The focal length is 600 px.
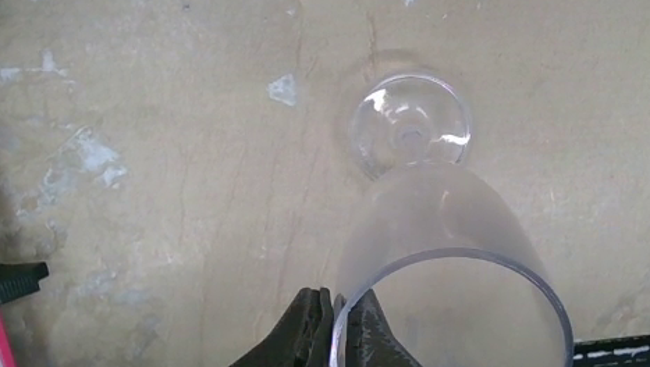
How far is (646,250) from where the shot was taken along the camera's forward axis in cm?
37.2

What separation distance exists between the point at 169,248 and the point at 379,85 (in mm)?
154

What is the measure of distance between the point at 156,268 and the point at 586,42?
28.4 centimetres

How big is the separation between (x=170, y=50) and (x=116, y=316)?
6.35 inches

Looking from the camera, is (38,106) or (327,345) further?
(38,106)

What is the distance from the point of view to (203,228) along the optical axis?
1.164ft

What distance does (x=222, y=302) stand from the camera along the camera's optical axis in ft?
1.205

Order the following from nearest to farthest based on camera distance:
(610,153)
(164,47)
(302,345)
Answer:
(302,345) < (164,47) < (610,153)

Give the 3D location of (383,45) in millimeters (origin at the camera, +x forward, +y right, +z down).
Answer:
(332, 33, -77)

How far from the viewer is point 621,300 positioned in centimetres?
38.0

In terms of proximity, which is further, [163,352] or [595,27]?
[163,352]

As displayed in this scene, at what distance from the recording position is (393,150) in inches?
13.70

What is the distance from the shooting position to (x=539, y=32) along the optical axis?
333mm

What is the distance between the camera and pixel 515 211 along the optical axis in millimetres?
360

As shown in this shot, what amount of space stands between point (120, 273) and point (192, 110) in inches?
4.20

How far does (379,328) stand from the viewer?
4.31 inches

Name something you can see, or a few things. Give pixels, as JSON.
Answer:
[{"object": "clear wine glass", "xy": [455, 263]}]

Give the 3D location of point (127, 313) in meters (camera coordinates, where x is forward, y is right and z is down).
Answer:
(0.367, -0.118, 0.078)
